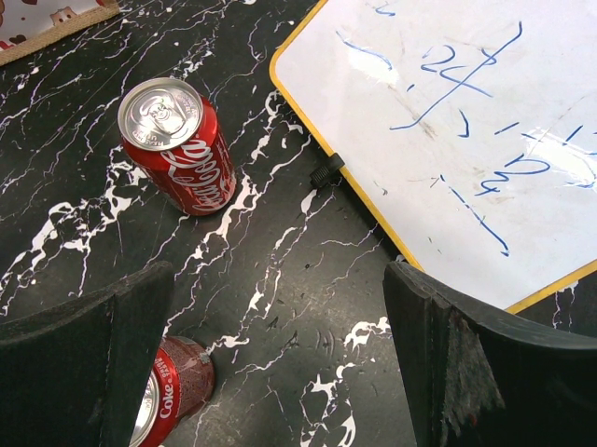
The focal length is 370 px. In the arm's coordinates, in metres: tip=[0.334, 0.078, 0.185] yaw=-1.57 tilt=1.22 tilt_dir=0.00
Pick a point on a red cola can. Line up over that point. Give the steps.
Red cola can: at (169, 125)
Going straight down, the gripper lands at: (285, 313)
Offset right in the image ≈ -0.072 m
Offset up in the image ≈ 0.102 m
Image right, in the arm's axes = (cos(yaw), sin(yaw)) = (cos(-1.57), sin(-1.57)) = (0.001, -1.000)
Image up, in the arm's axes = (-sin(yaw), cos(yaw)) = (1.000, 0.001)
Move = offset right × image right + offset up × image up = -0.072 × (0.001, -1.000) + 0.102 × (1.000, 0.001) = (0.102, 0.072) m
New position = tip + move = (0.334, 0.078) + (0.102, 0.072) = (0.436, 0.150) m
Distance to move = √(0.102² + 0.072²) = 0.125 m
Already lined up (within 0.02 m)? 0.125 ≥ 0.02, so no
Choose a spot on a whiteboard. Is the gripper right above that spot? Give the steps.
Whiteboard: at (454, 106)
Going straight down, the gripper lands at: (285, 313)
Offset right in the image ≈ 0.128 m
Offset up in the image ≈ 0.142 m
Image right, in the arm's axes = (cos(yaw), sin(yaw)) = (cos(-1.57), sin(-1.57)) = (0.001, -1.000)
Image up, in the arm's axes = (-sin(yaw), cos(yaw)) = (1.000, 0.001)
Move = offset right × image right + offset up × image up = 0.128 × (0.001, -1.000) + 0.142 × (1.000, 0.001) = (0.142, -0.128) m
New position = tip + move = (0.334, 0.078) + (0.142, -0.128) = (0.476, -0.050) m
Distance to move = √(0.142² + (-0.128)²) = 0.191 m
Lined up (within 0.02 m)? 0.191 ≥ 0.02, so no
